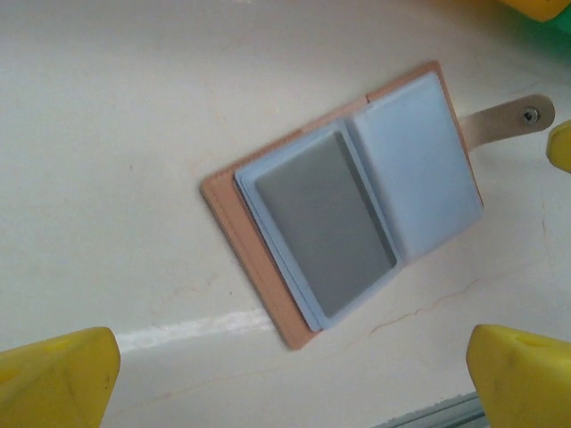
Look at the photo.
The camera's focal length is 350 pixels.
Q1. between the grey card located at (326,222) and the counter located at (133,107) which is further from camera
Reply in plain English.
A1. The more distant is the grey card.

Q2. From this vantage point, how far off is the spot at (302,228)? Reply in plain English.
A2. Roughly 176 millimeters.

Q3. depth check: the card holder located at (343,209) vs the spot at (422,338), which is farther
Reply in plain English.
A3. The spot at (422,338) is farther.

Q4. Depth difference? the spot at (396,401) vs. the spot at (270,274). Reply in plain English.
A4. That's about 50 millimeters.

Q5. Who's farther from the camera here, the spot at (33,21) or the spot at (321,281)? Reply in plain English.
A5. It would be the spot at (321,281).

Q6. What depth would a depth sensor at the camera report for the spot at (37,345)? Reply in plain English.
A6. Close to 80 millimeters.

